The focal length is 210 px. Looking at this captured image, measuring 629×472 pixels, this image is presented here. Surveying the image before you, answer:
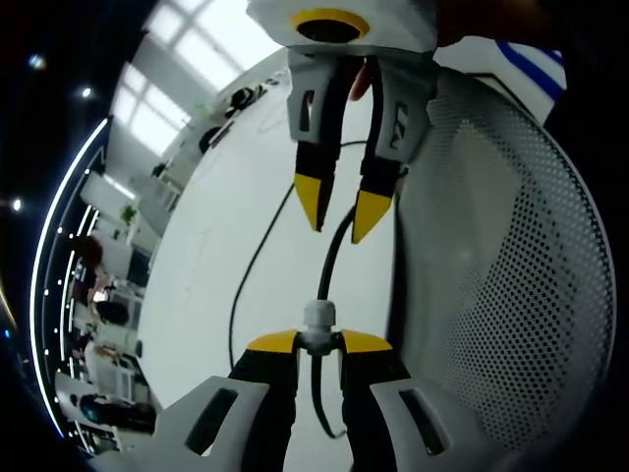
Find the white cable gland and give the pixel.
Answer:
(316, 323)

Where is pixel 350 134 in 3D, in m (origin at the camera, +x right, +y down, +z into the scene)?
(0.080, -0.254, 0.465)

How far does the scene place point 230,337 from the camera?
0.379 m

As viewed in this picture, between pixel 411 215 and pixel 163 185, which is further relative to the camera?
pixel 163 185

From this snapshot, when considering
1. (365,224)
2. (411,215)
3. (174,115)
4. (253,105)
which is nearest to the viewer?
(365,224)

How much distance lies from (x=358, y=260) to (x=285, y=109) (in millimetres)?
771

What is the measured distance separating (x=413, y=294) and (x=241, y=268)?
0.364 m

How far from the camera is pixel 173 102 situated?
2047mm

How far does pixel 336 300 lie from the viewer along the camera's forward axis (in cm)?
30.5

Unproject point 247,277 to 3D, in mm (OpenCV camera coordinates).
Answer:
(-154, 88, 428)

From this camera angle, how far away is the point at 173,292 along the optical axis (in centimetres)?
60.5

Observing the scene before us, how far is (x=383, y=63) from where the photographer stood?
0.233ft

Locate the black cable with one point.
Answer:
(332, 256)

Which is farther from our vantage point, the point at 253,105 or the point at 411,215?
the point at 253,105

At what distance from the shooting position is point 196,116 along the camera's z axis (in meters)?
2.330

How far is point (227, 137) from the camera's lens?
1050mm

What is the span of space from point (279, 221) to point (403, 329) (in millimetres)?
328

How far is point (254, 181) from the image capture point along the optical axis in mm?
595

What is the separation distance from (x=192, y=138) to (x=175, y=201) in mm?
1695
